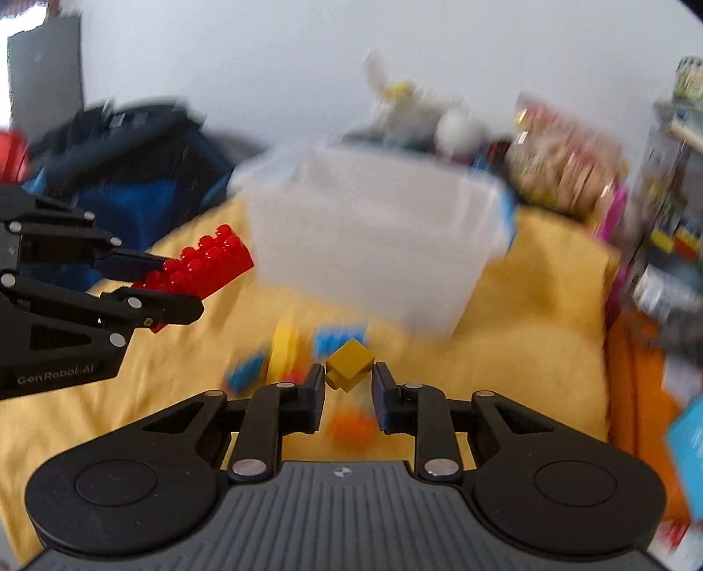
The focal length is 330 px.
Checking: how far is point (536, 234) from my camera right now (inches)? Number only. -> 15.6
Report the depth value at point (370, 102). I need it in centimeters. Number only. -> 69.1
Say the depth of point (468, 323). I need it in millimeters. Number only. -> 362
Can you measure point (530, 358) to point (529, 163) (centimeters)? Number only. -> 31.5
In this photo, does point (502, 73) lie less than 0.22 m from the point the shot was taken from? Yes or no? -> No.
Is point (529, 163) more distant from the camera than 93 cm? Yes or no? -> No.
